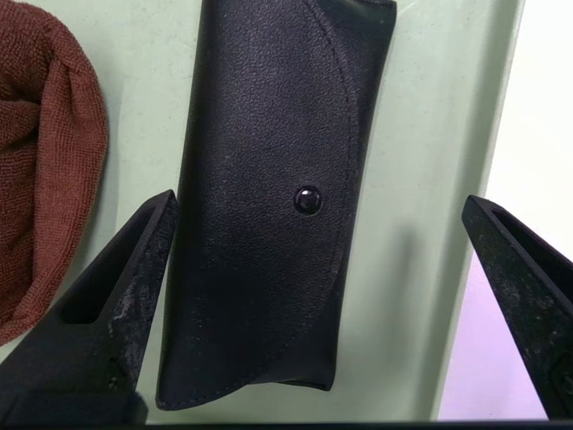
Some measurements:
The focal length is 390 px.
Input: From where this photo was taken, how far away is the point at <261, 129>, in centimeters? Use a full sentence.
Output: The z-distance from the camera to the point at <261, 129> is 13.2 cm.
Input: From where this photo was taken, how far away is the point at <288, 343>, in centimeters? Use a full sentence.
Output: The z-distance from the camera to the point at <288, 343> is 14.3 cm.
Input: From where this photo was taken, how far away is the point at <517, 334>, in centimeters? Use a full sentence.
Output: The z-distance from the camera to the point at <517, 334> is 9.2 cm.
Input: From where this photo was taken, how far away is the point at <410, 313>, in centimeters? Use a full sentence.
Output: The z-distance from the camera to the point at <410, 313> is 16.4 cm.
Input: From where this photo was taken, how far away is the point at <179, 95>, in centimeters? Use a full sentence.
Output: The z-distance from the camera to the point at <179, 95> is 17.1 cm.
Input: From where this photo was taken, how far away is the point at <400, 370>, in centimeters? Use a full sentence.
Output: The z-distance from the camera to the point at <400, 370> is 16.7 cm.
